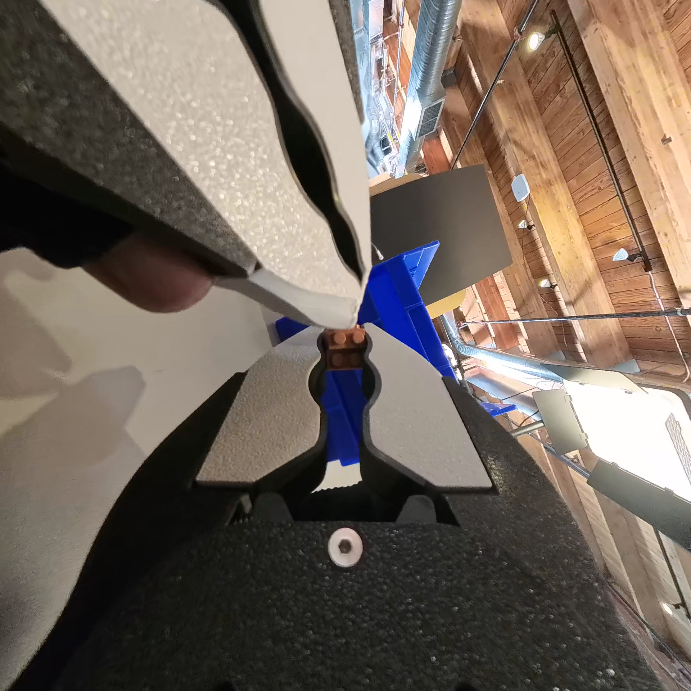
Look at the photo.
Input: Which is the far one, the spot at pixel (288, 473) or the black panel at (437, 224)? Format: JSON
Output: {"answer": "black panel at (437, 224)"}
Input: What's the as-the-crow-flies distance from the spot at pixel (682, 587) to the spot at pixel (458, 95)? Answer in feet. Round it. Format: JSON
Output: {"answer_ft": 23}
Input: How far back from the lens is the spot at pixel (458, 95)? Answer in feet. Round it. Format: JSON
Output: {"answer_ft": 14}
Input: Of the spot at pixel (682, 587) and the spot at pixel (345, 341), which has the smaller depth? Format: JSON
Output: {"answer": "spot at pixel (345, 341)"}
Input: So is the spot at pixel (10, 569) further from the camera than 0.2 ft, would you say? Format: JSON
Output: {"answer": true}
